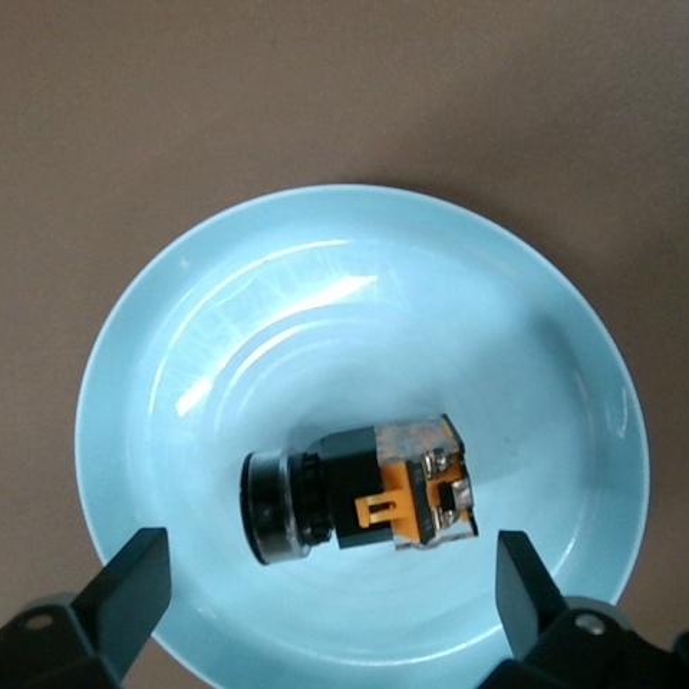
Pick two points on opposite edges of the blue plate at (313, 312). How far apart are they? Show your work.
True size ≈ 18.1 cm
Edges: (76, 437), (643, 437)
Size in the image = 643 - 76 = 567 px
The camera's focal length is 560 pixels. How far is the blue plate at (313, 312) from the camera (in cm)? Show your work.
Depth = focal length × true size / size in the image = 560 × 18.1 / 567 = 17.9 cm
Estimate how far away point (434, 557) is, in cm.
19.2
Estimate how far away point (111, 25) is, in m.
0.18
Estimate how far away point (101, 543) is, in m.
0.19
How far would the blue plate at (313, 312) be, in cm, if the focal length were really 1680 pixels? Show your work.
Depth = focal length × true size / size in the image = 1680 × 18.1 / 567 = 53.6 cm
